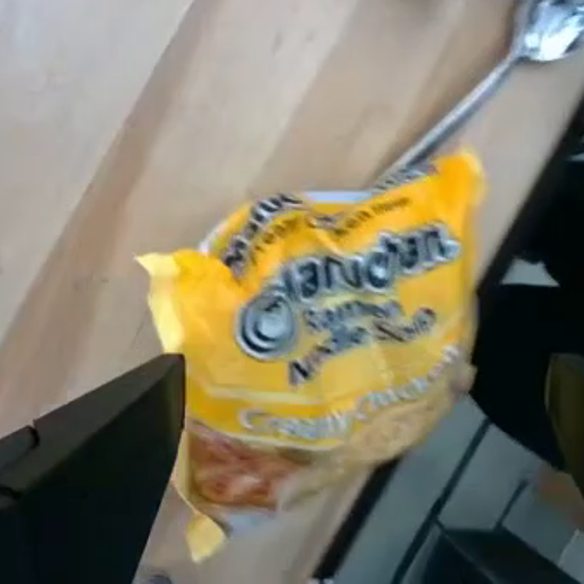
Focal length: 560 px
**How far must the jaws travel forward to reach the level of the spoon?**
~6.2 inches

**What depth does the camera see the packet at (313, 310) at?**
~6.6 inches

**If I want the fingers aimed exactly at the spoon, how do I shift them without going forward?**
right: 3.6 inches; up: 3.3 inches

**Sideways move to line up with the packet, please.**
left: 0.5 inches

